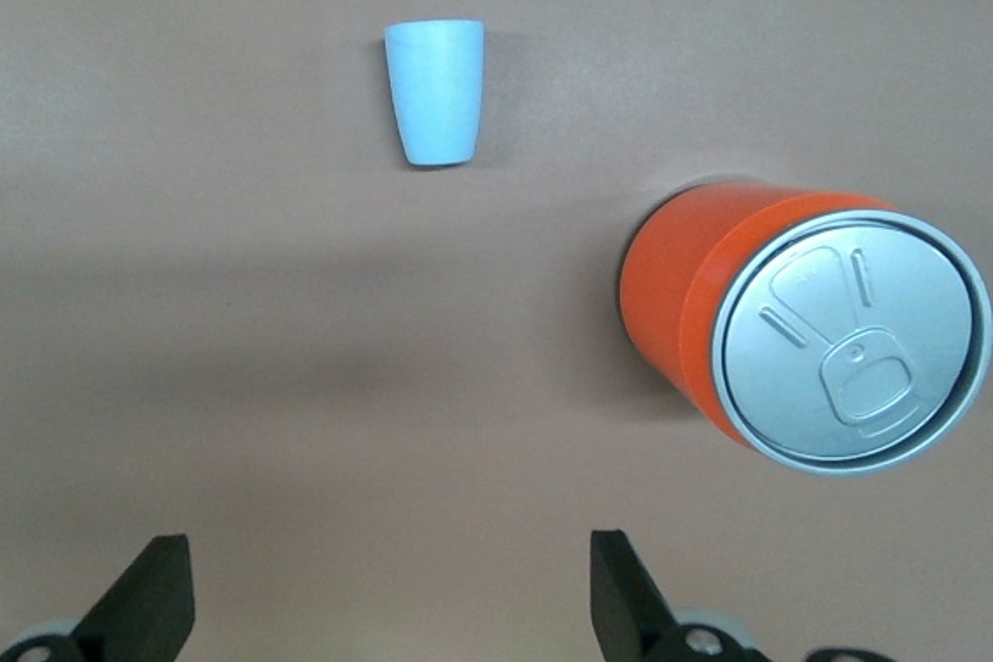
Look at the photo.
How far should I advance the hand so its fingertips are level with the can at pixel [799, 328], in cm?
23.2
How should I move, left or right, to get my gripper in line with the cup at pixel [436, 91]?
right
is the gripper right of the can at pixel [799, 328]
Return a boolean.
false
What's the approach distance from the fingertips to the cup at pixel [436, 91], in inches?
14.4
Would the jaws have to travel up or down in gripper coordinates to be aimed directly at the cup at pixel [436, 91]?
up
